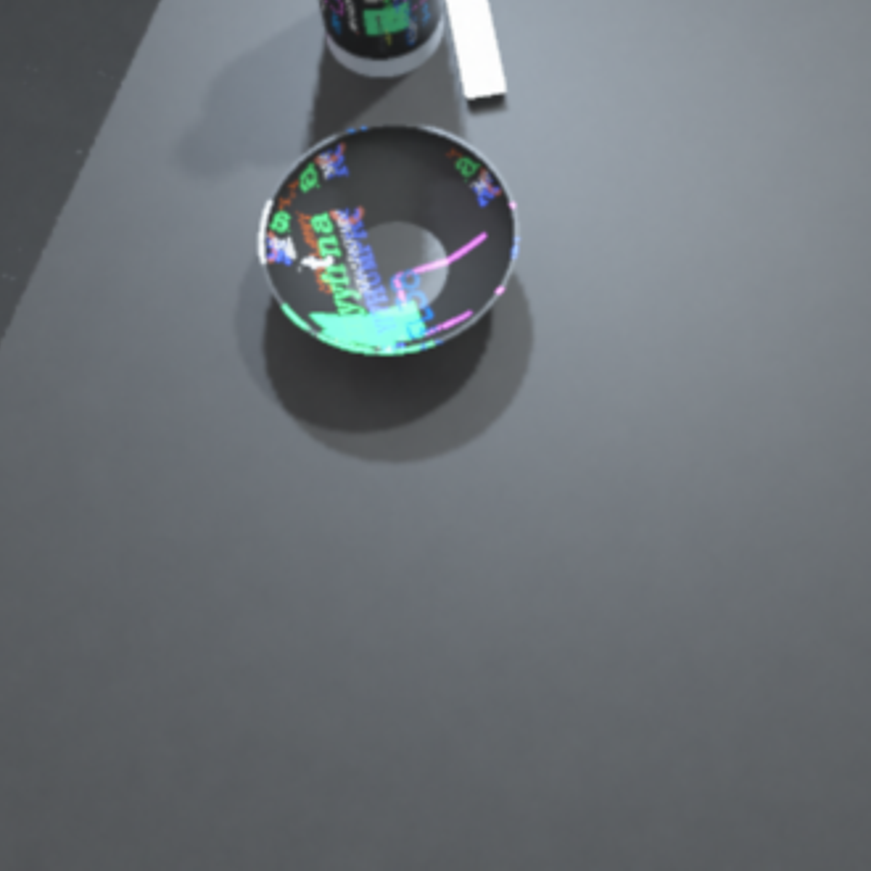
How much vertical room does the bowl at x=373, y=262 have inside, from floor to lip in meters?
0.038 metres
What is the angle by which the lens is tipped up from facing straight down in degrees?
19 deg
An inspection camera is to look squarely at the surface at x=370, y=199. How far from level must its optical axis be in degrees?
52 deg
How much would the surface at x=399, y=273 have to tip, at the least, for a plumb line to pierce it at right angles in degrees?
0 deg
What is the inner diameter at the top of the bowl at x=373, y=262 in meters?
0.123 metres
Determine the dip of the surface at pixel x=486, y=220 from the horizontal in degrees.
48 deg
